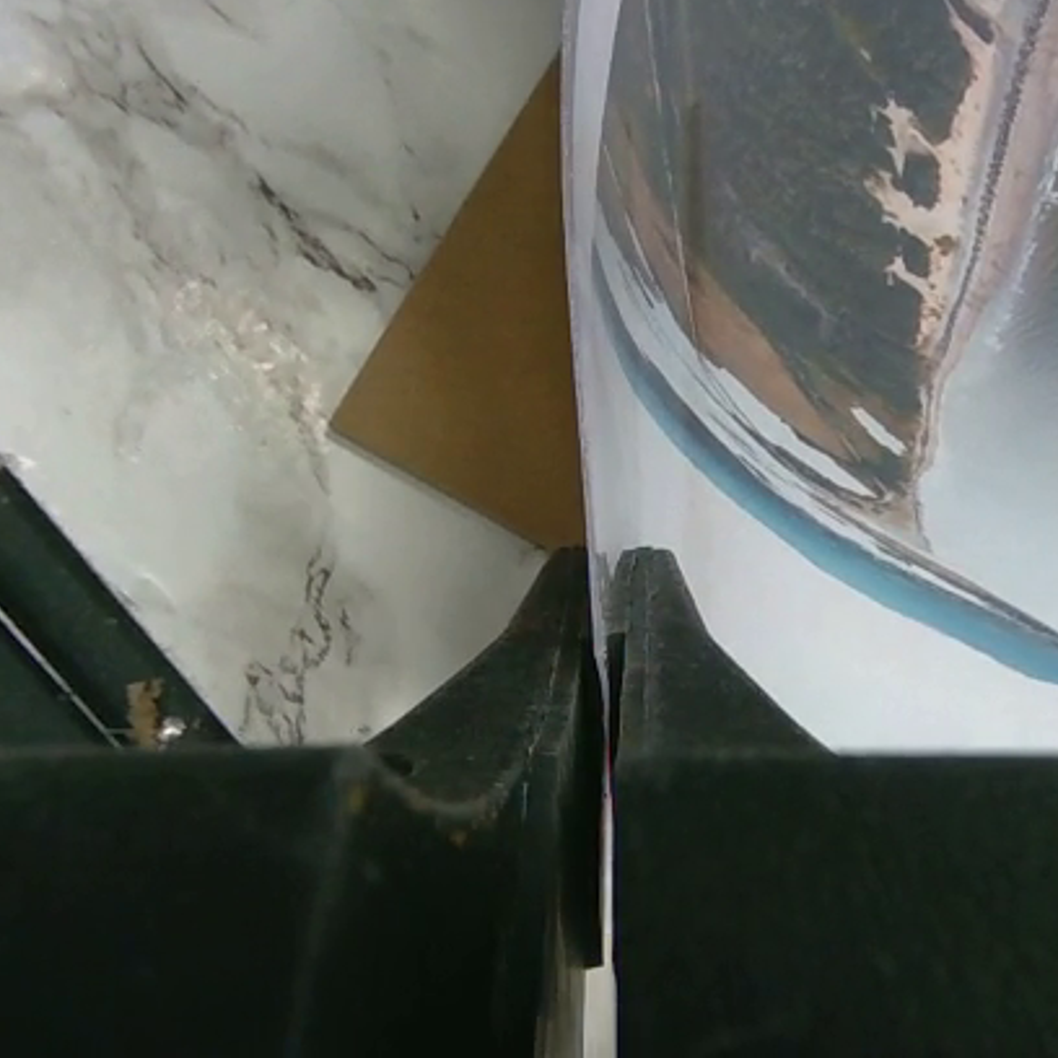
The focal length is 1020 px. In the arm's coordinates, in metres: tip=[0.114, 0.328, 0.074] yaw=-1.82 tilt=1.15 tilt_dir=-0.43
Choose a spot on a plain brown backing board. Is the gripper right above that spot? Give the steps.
Plain brown backing board: pixel (460, 398)
Where the gripper would land: (514, 607)
Offset right in the picture ≈ -0.014 m
Offset up in the picture ≈ 0.041 m
Picture right, in the arm's axes = (cos(yaw), sin(yaw)) = (cos(-1.82), sin(-1.82)) = (-0.247, -0.969)
Picture up, in the arm's axes = (-sin(yaw), cos(yaw)) = (0.969, -0.247)
Move = offset right * picture right + offset up * picture up = -0.014 * (-0.247, -0.969) + 0.041 * (0.969, -0.247) = (0.043, 0.003) m
Goal = tip + move = (0.114, 0.328) + (0.043, 0.003) = (0.157, 0.331) m
Length of the move = sqrt(0.043^2 + 0.003^2) = 0.043 m
Lined up (within 0.02 m)? 0.043 >= 0.02, so no
